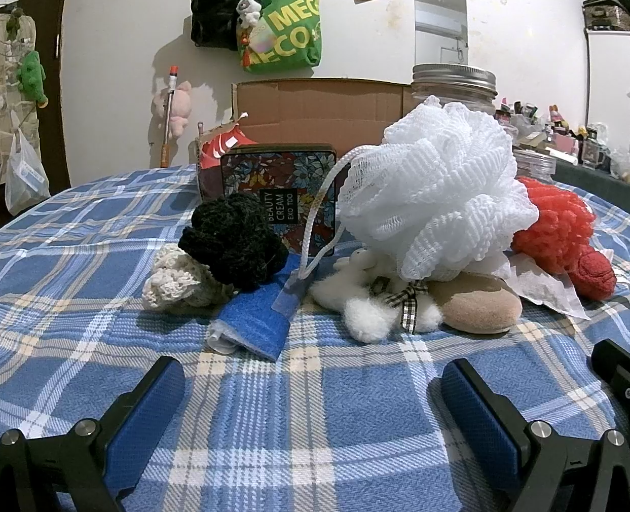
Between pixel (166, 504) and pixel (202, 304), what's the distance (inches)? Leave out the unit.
3.6

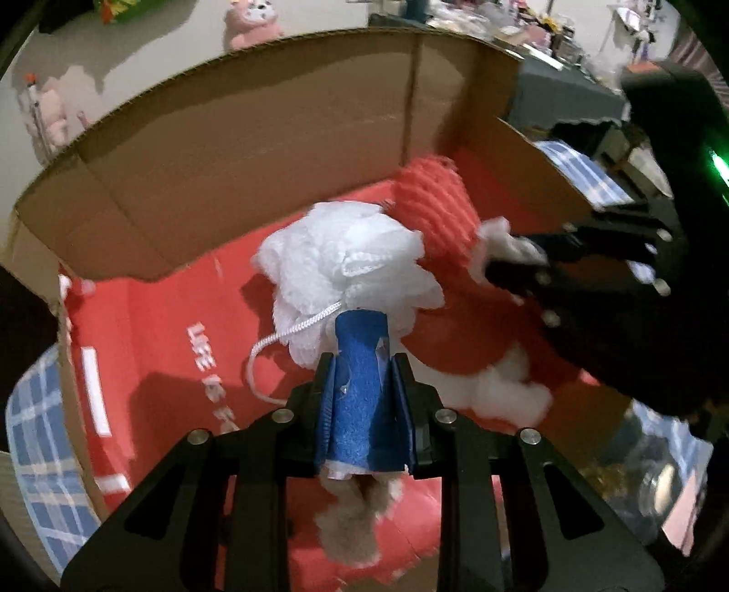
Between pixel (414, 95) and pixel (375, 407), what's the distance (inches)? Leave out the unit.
7.8

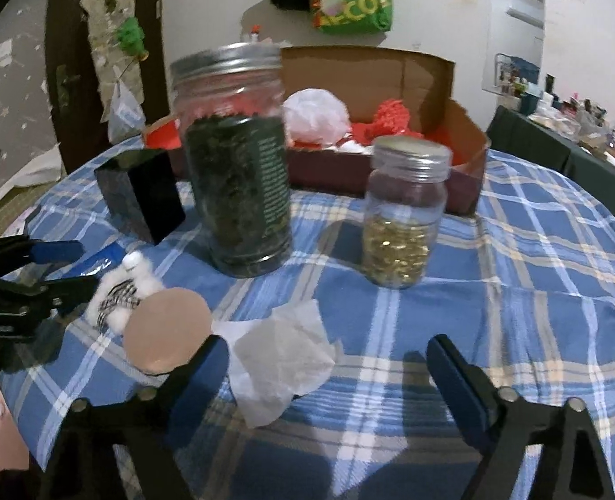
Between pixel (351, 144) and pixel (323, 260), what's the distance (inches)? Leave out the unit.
6.3

